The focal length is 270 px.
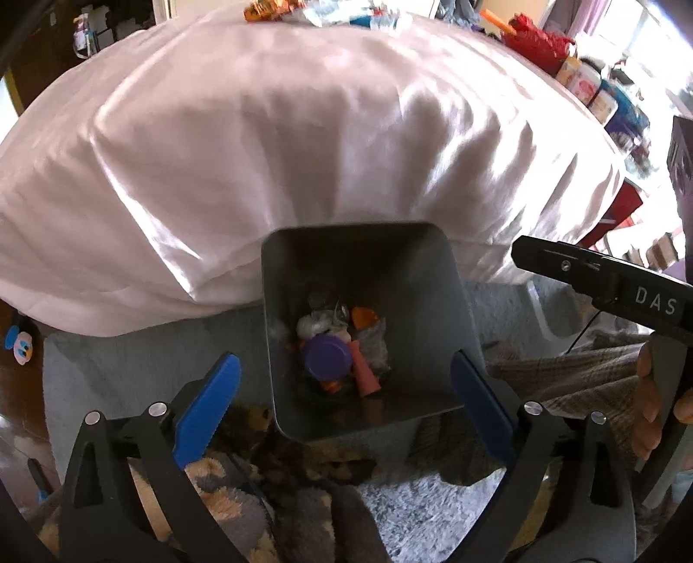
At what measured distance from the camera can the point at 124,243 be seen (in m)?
0.161

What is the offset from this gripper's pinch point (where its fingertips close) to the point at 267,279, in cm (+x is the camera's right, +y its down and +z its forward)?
(-7.2, -3.4, 10.2)

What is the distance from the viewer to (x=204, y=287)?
250 millimetres

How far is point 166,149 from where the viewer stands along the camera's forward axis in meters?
0.119

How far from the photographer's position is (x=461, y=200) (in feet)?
0.752

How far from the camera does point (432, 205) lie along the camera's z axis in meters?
0.238

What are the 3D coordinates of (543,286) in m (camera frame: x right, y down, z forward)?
(0.508, 0.019, 0.554)

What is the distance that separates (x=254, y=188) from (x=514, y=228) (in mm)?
286

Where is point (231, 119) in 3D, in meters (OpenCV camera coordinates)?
(-0.064, -0.088, 0.118)

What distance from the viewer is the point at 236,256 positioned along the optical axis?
240mm

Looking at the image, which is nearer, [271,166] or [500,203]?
[271,166]

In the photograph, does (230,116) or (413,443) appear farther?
(413,443)

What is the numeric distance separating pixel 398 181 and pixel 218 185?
13.6cm

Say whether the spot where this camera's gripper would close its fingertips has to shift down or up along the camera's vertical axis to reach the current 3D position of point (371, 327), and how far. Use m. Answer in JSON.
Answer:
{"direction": "down", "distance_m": 0.046}

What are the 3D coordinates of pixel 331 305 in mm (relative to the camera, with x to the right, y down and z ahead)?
(-25, 42, 419)

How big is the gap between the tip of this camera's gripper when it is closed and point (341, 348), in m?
0.267

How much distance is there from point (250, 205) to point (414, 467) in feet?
1.467

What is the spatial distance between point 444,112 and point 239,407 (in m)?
0.429

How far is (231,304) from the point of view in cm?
29.4

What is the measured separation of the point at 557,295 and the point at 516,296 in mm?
171

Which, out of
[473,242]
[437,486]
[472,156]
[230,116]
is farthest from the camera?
[437,486]

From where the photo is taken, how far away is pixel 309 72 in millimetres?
114

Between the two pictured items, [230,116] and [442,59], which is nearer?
[230,116]

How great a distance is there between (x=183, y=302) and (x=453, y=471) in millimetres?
454

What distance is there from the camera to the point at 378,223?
0.262 metres

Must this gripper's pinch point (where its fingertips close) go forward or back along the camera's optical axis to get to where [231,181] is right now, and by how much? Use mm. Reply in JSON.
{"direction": "forward", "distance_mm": 30}

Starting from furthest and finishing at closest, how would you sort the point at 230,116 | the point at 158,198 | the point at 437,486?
the point at 437,486 → the point at 158,198 → the point at 230,116
